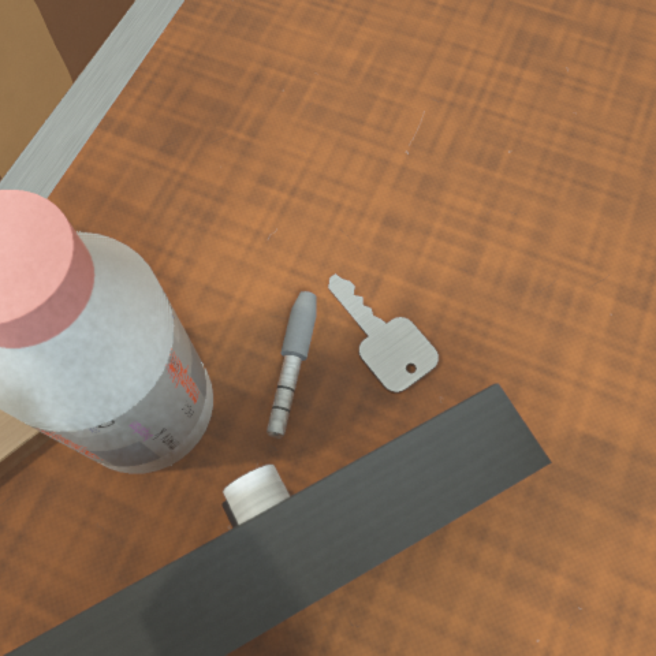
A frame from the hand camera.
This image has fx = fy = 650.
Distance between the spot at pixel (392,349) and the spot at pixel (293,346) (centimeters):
3.7
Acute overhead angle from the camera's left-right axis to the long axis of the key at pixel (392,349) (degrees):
53
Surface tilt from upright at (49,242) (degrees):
90
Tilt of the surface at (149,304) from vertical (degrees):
28
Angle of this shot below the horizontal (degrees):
68
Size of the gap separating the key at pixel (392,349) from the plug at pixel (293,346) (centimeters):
0.6
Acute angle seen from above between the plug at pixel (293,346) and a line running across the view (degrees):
79
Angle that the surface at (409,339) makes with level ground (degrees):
0
